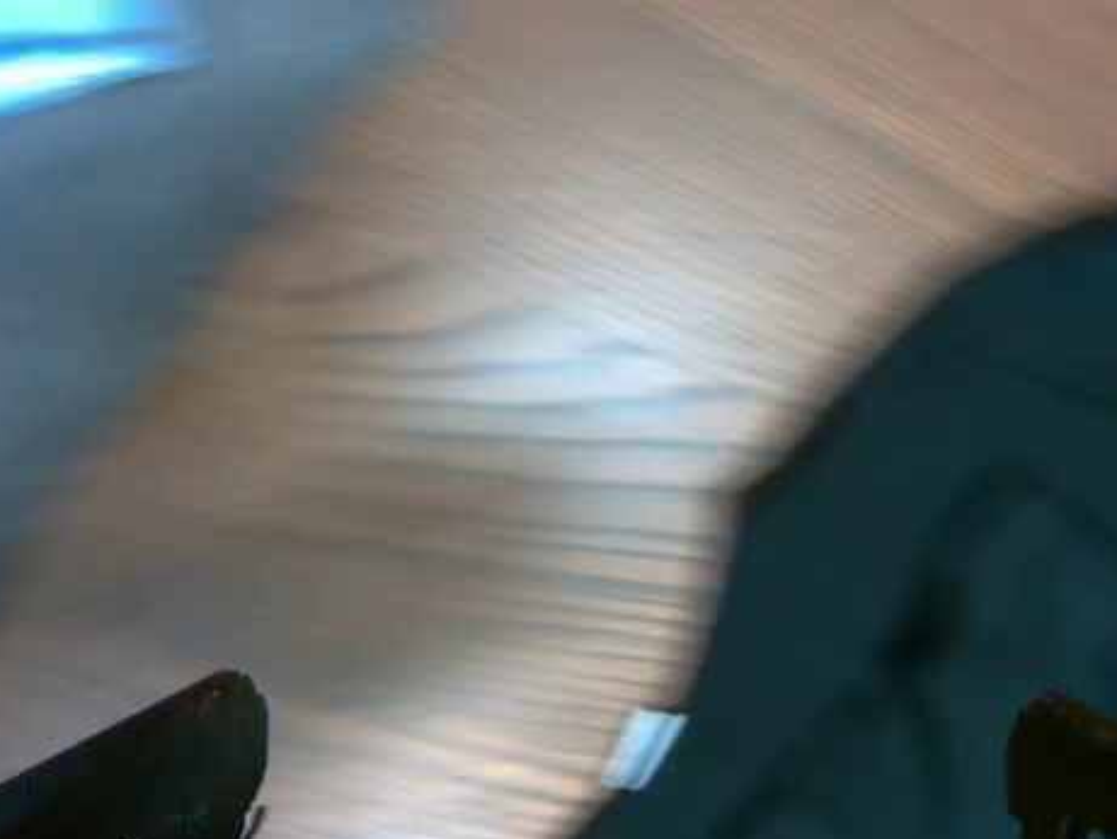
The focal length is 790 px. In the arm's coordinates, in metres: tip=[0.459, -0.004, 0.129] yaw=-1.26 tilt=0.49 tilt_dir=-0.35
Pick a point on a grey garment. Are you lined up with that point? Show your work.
Grey garment: at (54, 217)
Where the gripper would land: (492, 521)
Offset right in the picture ≈ -0.103 m
Offset up in the picture ≈ 0.078 m
Picture right, in the arm's axes = (cos(yaw), sin(yaw)) = (cos(-1.26), sin(-1.26)) = (0.306, -0.952)
Picture up, in the arm's axes = (-sin(yaw), cos(yaw)) = (0.952, 0.306)
Move = offset right · picture right + offset up · picture up = -0.103 · (0.306, -0.952) + 0.078 · (0.952, 0.306) = (0.043, 0.122) m
New position = tip + move = (0.459, -0.004) + (0.043, 0.122) = (0.502, 0.118) m
Length of the move = √(0.043² + 0.122²) = 0.129 m
Lined up (within 0.02 m)? 0.129 ≥ 0.02, so no
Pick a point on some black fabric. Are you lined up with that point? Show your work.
Black fabric: at (1084, 510)
Where the gripper would land: (492, 521)
Offset right in the picture ≈ 0.210 m
Offset up in the picture ≈ -0.006 m
Picture right, in the arm's axes = (cos(yaw), sin(yaw)) = (cos(-1.26), sin(-1.26)) = (0.306, -0.952)
Picture up, in the arm's axes = (-sin(yaw), cos(yaw)) = (0.952, 0.306)
Move = offset right · picture right + offset up · picture up = 0.210 · (0.306, -0.952) + (-0.006) · (0.952, 0.306) = (0.059, -0.202) m
New position = tip + move = (0.459, -0.004) + (0.059, -0.202) = (0.518, -0.206) m
Length of the move = √(0.059² + (-0.202)²) = 0.210 m
Lined up (within 0.02 m)? 0.210 ≥ 0.02, so no
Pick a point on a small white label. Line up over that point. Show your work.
Small white label: at (652, 728)
Where the gripper would land: (492, 521)
Offset right in the picture ≈ 0.049 m
Offset up in the picture ≈ -0.067 m
Picture right, in the arm's axes = (cos(yaw), sin(yaw)) = (cos(-1.26), sin(-1.26)) = (0.306, -0.952)
Picture up, in the arm's axes = (-sin(yaw), cos(yaw)) = (0.952, 0.306)
Move = offset right · picture right + offset up · picture up = 0.049 · (0.306, -0.952) + (-0.067) · (0.952, 0.306) = (-0.049, -0.067) m
New position = tip + move = (0.459, -0.004) + (-0.049, -0.067) = (0.410, -0.071) m
Length of the move = √((-0.049)² + (-0.067)²) = 0.083 m
Already lined up (within 0.02 m)? 0.083 ≥ 0.02, so no
